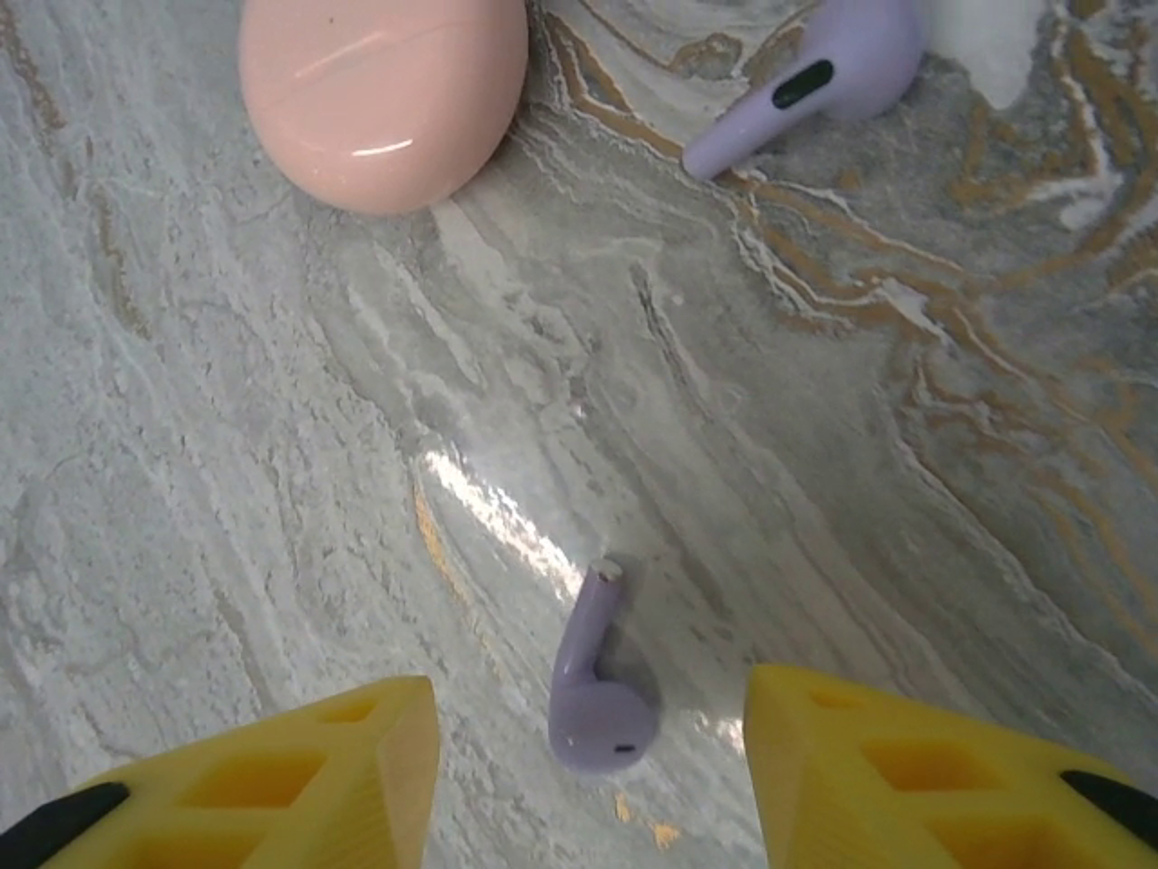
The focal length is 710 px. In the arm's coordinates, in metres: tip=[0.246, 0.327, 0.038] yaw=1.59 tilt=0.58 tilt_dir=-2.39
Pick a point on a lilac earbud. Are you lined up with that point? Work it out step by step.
Lilac earbud: at (597, 697)
Spot straight below the gripper: (644, 650)
Error right in the image ≈ -0.006 m
Error up in the image ≈ -0.007 m
Image right, in the arm's axes = (cos(yaw), sin(yaw)) = (cos(1.59), sin(1.59)) = (-0.019, 1.000)
Image up, in the arm's axes = (-sin(yaw), cos(yaw)) = (-1.000, -0.019)
Move = error right * image right + error up * image up = -0.006 * (-0.019, 1.000) + (-0.007) * (-1.000, -0.019) = (0.007, -0.006) m
Target = tip + move = (0.246, 0.327) + (0.007, -0.006) = (0.253, 0.321) m
Distance to move = sqrt(0.007^2 + (-0.006)^2) = 0.009 m
Lined up (within 0.02 m)? 0.009 < 0.02, so yes
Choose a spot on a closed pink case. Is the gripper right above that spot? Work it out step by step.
Closed pink case: at (386, 93)
Spot straight below the gripper: (644, 650)
Error right in the image ≈ -0.029 m
Error up in the image ≈ 0.086 m
Image right, in the arm's axes = (cos(yaw), sin(yaw)) = (cos(1.59), sin(1.59)) = (-0.019, 1.000)
Image up, in the arm's axes = (-sin(yaw), cos(yaw)) = (-1.000, -0.019)
Move = error right * image right + error up * image up = -0.029 * (-0.019, 1.000) + 0.086 * (-1.000, -0.019) = (-0.085, -0.031) m
Target = tip + move = (0.246, 0.327) + (-0.085, -0.031) = (0.161, 0.296) m
Distance to move = sqrt((-0.085)^2 + (-0.031)^2) = 0.090 m
Lined up (within 0.02 m)? 0.090 >= 0.02, so no
